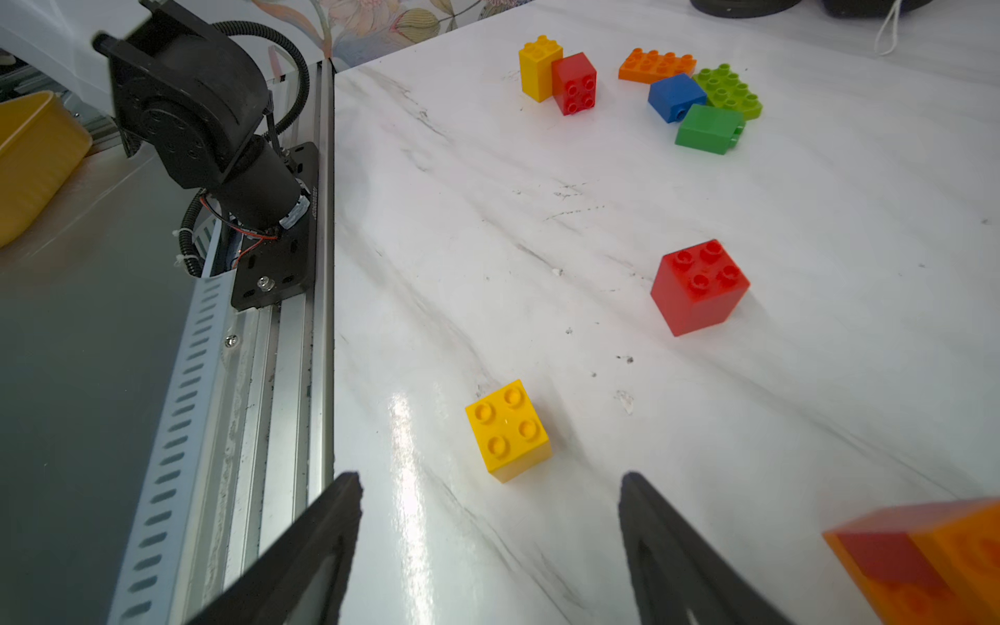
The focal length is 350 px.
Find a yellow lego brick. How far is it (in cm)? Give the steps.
Pixel: (508, 430)
Opposite edges: (479, 447), (537, 417)
Size in the image = √((537 - 479)² + (447 - 417)²) = 65 px
Actual size ≈ 3.1 cm
Distance = focal length · actual size / size in the image = 350 · 3.1 / 65 = 16.7 cm
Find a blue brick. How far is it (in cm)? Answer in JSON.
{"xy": [675, 92], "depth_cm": 30.3}
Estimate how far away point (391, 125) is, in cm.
39.4
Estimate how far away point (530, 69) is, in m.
0.345
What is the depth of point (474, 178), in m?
0.321
